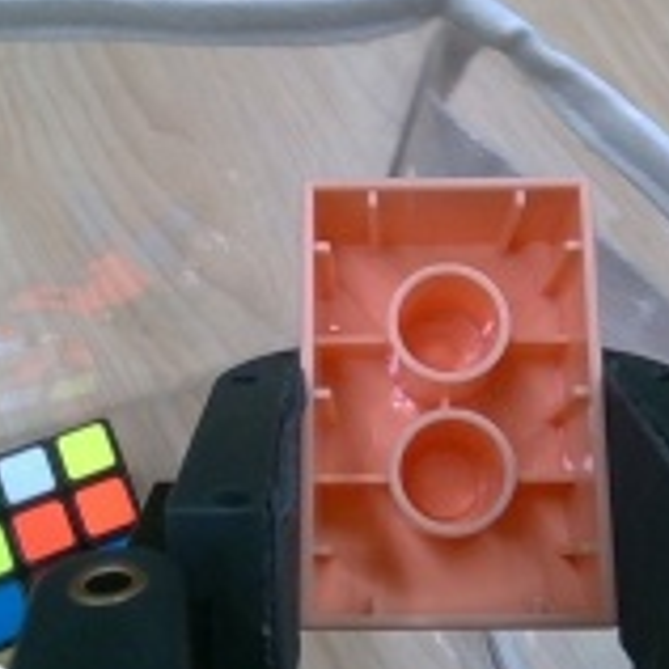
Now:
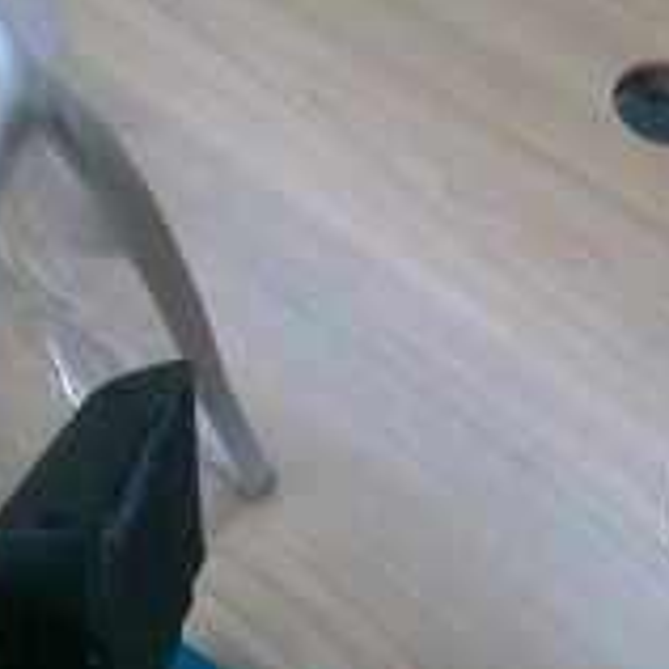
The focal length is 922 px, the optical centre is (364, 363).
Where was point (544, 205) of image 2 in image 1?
out of view
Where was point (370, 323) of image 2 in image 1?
out of view
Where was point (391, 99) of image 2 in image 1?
out of view
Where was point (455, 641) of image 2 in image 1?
out of view
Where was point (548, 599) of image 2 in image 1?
out of view
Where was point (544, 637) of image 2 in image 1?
out of view
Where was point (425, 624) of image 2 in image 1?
out of view
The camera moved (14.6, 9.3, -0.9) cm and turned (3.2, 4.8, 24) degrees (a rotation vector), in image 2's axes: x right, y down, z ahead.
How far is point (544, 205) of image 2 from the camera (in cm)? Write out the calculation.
In image 1: out of view, so can't triangulate
Depth by eye: about 36.9 cm
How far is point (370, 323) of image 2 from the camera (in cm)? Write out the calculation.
In image 1: out of view, so can't triangulate
Depth by eye: about 34.2 cm
